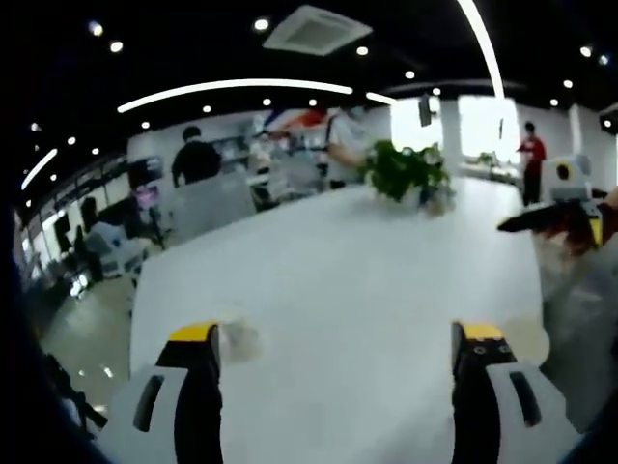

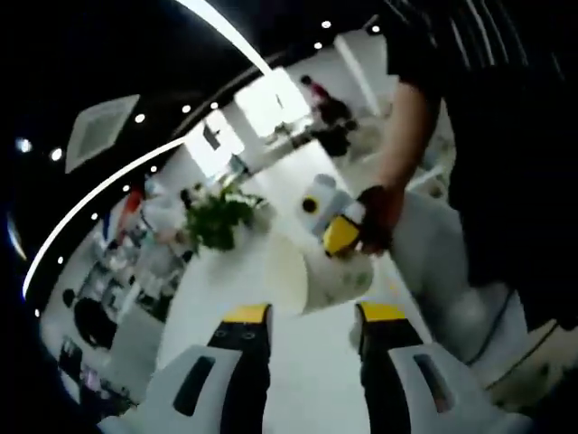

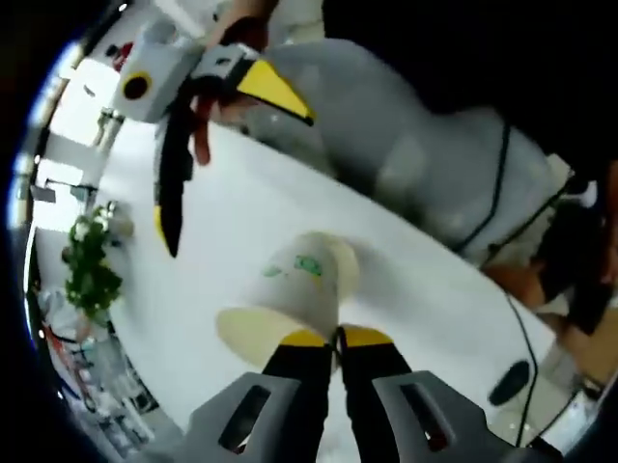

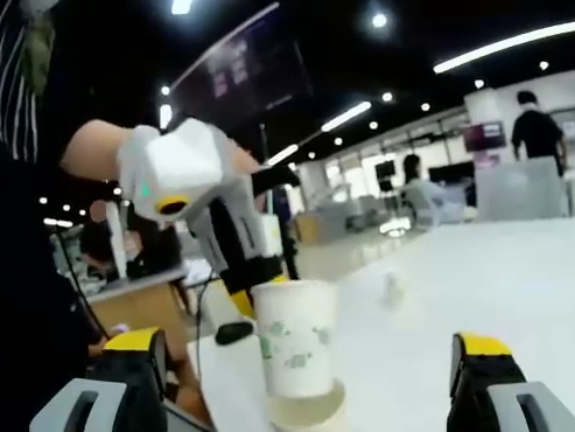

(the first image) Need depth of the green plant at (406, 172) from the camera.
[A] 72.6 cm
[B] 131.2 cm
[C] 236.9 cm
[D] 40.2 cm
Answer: A
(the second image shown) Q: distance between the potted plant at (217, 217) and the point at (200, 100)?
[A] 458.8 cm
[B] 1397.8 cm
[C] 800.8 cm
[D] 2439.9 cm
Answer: A
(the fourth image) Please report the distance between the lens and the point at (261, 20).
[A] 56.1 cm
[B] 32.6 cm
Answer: A
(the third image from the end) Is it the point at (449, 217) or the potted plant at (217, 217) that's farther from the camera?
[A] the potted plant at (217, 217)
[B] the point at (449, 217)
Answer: A
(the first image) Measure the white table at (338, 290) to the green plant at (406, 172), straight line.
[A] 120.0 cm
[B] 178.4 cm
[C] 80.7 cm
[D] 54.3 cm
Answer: D
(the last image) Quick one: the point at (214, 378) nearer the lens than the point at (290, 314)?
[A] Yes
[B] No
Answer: B
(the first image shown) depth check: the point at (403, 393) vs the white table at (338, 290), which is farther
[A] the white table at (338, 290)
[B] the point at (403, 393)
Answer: A
